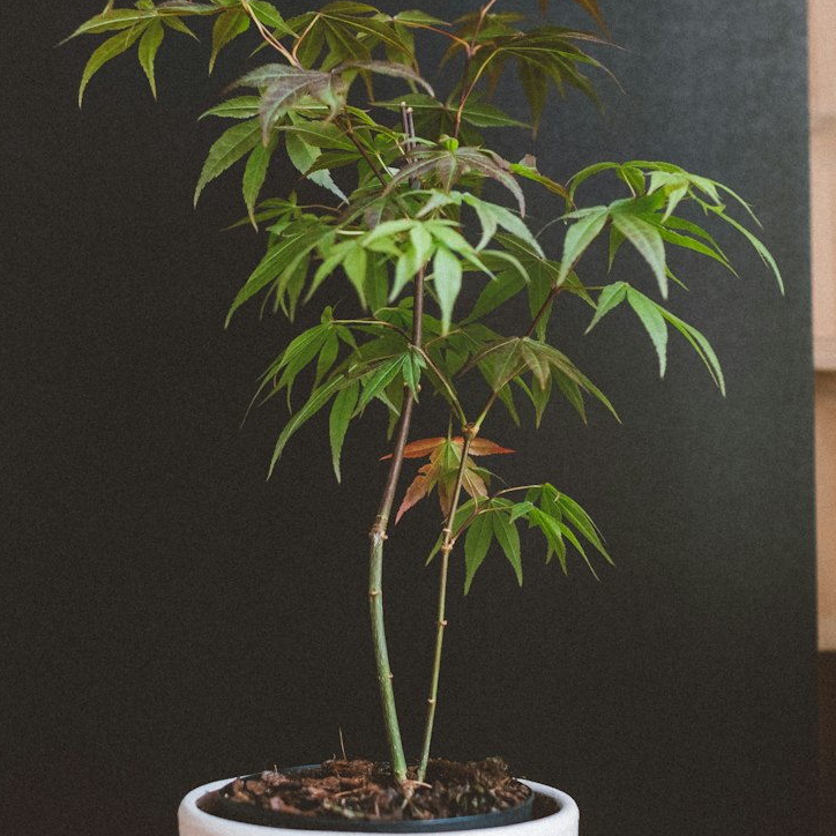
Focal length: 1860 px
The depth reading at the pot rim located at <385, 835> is 27.1 inches.
